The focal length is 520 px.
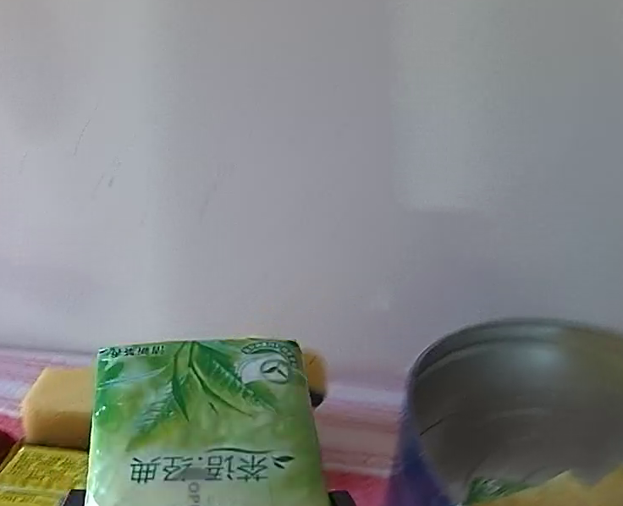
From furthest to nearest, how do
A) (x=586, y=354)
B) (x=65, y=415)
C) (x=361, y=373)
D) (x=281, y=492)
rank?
(x=361, y=373), (x=586, y=354), (x=65, y=415), (x=281, y=492)

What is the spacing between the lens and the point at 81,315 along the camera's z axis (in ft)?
1.221

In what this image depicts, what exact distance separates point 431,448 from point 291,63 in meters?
0.241

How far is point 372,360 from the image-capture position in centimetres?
36.7

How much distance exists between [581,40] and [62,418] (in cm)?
40.2

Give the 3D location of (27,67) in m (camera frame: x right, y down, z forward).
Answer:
(-0.194, -0.147, 0.325)

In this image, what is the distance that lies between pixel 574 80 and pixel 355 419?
0.888 ft

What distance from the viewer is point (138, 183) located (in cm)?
34.5

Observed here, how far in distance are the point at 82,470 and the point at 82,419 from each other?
0.041 meters

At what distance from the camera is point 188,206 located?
0.347 metres

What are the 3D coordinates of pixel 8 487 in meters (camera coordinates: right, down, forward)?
(-0.139, 0.106, 0.194)

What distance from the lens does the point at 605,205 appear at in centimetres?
32.8

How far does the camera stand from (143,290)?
1.196 feet

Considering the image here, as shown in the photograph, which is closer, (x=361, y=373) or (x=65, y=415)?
(x=65, y=415)

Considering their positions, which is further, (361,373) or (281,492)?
(361,373)

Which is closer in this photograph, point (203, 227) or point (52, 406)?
point (52, 406)

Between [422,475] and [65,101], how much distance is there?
0.324m

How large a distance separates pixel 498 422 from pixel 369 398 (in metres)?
0.092

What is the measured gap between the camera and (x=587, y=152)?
320 millimetres

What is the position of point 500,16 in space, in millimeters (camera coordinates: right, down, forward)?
(128, -158, 302)

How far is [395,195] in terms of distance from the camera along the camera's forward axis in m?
0.338

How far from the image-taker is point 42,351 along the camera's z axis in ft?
1.253

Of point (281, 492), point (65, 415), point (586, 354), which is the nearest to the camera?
point (281, 492)
